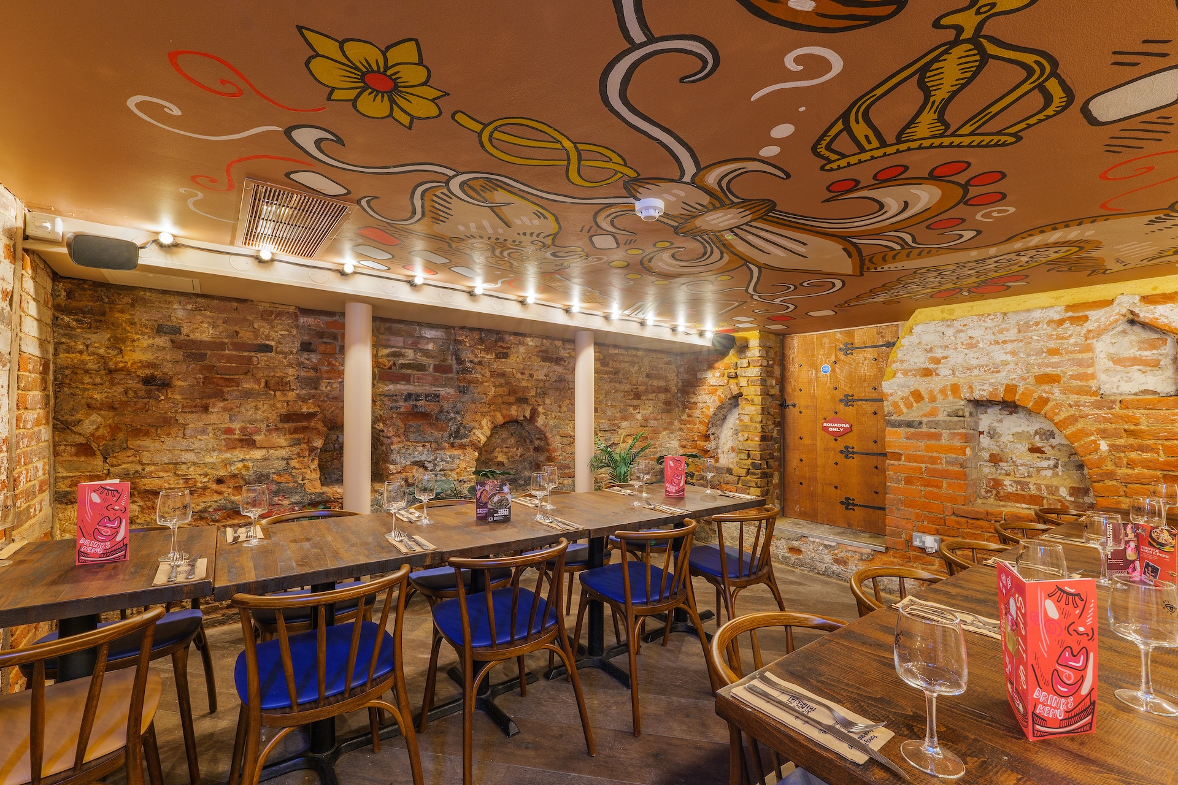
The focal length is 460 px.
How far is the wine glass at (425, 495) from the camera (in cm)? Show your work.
Edges: (425, 471), (425, 525)
Real span ≈ 22.3 cm
Apparent span = 525 - 471 = 54 px
Distance = focal length * real span / apparent span = 460 * 22.3 / 54 = 190.0 cm
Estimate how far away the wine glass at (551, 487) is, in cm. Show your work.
Edges: (550, 465), (550, 510)
Real span ≈ 21.5 cm
Apparent span = 510 - 465 = 45 px
Distance = focal length * real span / apparent span = 460 * 21.5 / 45 = 219.8 cm
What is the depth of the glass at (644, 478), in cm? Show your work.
Edges: (643, 459), (643, 504)
Real span ≈ 24.9 cm
Apparent span = 504 - 459 = 45 px
Distance = focal length * real span / apparent span = 460 * 24.9 / 45 = 254.5 cm
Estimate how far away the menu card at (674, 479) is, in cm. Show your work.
Edges: (674, 455), (674, 498)
Real span ≈ 23.3 cm
Apparent span = 498 - 455 = 43 px
Distance = focal length * real span / apparent span = 460 * 23.3 / 43 = 249.3 cm
